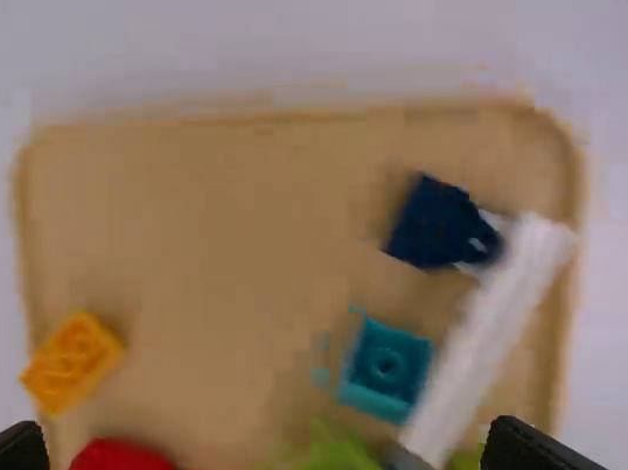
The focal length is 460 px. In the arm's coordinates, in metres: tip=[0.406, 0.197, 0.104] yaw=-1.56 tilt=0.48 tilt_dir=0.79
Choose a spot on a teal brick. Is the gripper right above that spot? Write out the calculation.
Teal brick: at (386, 369)
Where the gripper would land: (352, 331)
Error right in the image ≈ 0.015 m
Error up in the image ≈ -0.014 m
Image right, in the arm's axes = (cos(yaw), sin(yaw)) = (cos(-1.56), sin(-1.56)) = (0.011, -1.000)
Image up, in the arm's axes = (-sin(yaw), cos(yaw)) = (1.000, 0.011)
Move = error right · image right + error up · image up = 0.015 · (0.011, -1.000) + (-0.014) · (1.000, 0.011) = (-0.014, -0.015) m
Target = tip + move = (0.406, 0.197) + (-0.014, -0.015) = (0.392, 0.182) m
Distance to move = √((-0.014)² + (-0.015)²) = 0.021 m
Lined up (within 0.02 m)? 0.021 ≥ 0.02, so no
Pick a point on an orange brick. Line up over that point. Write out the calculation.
Orange brick: at (72, 363)
Where the gripper would land: (352, 331)
Error right in the image ≈ -0.151 m
Error up in the image ≈ -0.028 m
Image right, in the arm's axes = (cos(yaw), sin(yaw)) = (cos(-1.56), sin(-1.56)) = (0.011, -1.000)
Image up, in the arm's axes = (-sin(yaw), cos(yaw)) = (1.000, 0.011)
Move = error right · image right + error up · image up = -0.151 · (0.011, -1.000) + (-0.028) · (1.000, 0.011) = (-0.030, 0.151) m
Target = tip + move = (0.406, 0.197) + (-0.030, 0.151) = (0.376, 0.348) m
Distance to move = √((-0.030)² + 0.151²) = 0.154 m
Lined up to begin with (within 0.02 m)? 0.154 ≥ 0.02, so no
